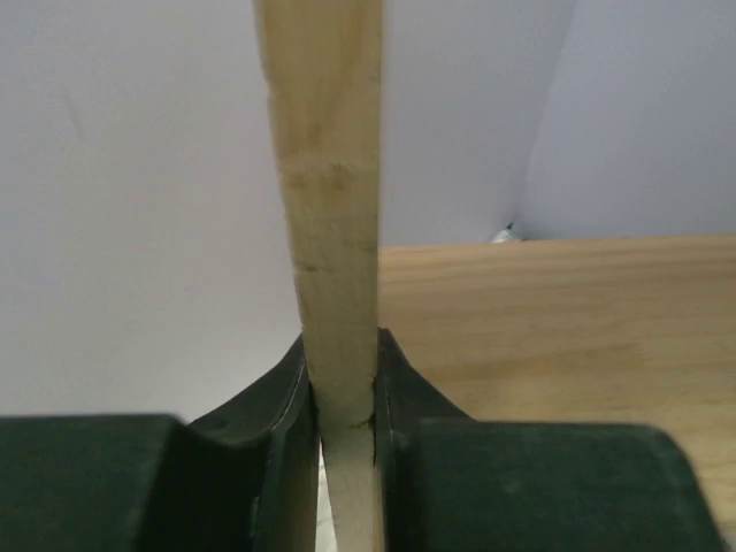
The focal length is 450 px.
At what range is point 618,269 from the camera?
1.015 ft

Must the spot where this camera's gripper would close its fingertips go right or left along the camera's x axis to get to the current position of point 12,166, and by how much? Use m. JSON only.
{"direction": "left", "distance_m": 0.176}

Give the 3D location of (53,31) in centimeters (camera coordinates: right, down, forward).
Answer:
(-15.1, -11.9, 21.2)

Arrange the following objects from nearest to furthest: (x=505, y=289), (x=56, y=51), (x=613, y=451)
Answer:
(x=613, y=451)
(x=56, y=51)
(x=505, y=289)

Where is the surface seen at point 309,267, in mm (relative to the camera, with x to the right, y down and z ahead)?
(-11, -2, 78)

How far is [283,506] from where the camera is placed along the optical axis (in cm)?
6.9

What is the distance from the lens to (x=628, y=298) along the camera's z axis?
29.0cm

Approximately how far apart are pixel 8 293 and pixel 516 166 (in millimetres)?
589

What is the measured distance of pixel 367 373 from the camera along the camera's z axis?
0.097 meters

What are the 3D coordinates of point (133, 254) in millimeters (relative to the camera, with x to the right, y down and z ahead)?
(-158, -18, 299)

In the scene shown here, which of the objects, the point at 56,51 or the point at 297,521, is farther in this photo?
the point at 56,51

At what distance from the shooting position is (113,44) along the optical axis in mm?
232

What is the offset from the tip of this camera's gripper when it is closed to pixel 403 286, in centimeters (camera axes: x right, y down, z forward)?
(2.7, -1.5, 14.7)

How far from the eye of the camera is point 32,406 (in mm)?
300

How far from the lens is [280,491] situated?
0.066 meters

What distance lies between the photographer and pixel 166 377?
14.66 inches

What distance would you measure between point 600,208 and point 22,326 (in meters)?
0.641

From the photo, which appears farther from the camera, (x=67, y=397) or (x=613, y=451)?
(x=67, y=397)

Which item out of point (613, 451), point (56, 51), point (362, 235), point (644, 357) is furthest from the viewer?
point (644, 357)

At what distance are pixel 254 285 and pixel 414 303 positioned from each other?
165 millimetres

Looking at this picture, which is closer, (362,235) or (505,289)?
(362,235)

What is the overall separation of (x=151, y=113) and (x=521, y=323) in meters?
0.253

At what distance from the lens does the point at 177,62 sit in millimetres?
258

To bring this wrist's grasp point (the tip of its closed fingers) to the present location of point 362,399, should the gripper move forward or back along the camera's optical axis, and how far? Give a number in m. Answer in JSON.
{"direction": "back", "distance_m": 0.047}

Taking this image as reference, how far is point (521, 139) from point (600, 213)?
0.150m

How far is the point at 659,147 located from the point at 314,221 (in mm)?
589

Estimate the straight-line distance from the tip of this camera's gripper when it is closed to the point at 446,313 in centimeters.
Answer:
14.0
